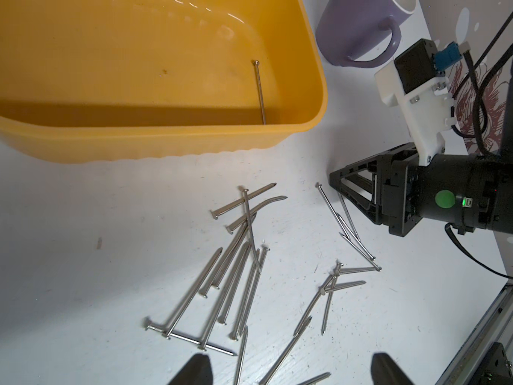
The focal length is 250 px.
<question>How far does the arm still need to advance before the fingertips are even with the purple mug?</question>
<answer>about 30 cm</answer>
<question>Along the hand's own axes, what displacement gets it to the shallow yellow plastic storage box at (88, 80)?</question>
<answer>15 cm left, 9 cm up, 15 cm forward</answer>
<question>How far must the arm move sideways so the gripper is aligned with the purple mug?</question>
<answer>7 cm right</answer>
